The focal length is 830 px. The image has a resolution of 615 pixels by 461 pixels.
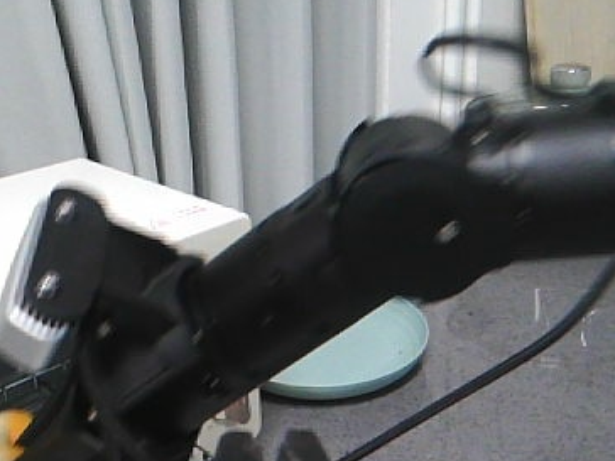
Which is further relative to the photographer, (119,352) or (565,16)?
(565,16)

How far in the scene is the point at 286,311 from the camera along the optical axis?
11.79 inches

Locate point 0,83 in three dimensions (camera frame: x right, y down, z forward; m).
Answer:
(-0.260, -0.125, 0.703)

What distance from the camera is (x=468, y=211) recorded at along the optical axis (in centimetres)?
27.5

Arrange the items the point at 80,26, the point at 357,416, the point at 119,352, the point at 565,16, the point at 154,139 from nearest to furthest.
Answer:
the point at 119,352, the point at 357,416, the point at 80,26, the point at 154,139, the point at 565,16

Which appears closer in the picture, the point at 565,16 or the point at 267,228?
the point at 267,228

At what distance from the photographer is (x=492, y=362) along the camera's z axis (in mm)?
753

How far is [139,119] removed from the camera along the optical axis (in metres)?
0.802

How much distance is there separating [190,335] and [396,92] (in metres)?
0.808

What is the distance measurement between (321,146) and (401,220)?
29.23 inches

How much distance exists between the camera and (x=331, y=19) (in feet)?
3.192

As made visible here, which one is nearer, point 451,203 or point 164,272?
point 451,203

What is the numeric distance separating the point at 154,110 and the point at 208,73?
0.070 m

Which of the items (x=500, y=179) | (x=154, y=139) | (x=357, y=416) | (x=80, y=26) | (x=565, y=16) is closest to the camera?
(x=500, y=179)

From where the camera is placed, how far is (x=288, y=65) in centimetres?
91.9

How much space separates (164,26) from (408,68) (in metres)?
0.375

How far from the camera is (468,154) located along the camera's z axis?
0.276m

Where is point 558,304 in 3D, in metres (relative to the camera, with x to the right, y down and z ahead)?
(0.253, 0.075, 0.855)

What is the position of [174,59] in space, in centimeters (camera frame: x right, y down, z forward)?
(-13.2, -16.9, 82.8)

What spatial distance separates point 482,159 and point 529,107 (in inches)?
1.33

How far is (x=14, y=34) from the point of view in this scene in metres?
0.701

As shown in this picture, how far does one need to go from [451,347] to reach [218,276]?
0.503 metres

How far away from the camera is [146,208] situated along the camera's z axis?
21.72 inches
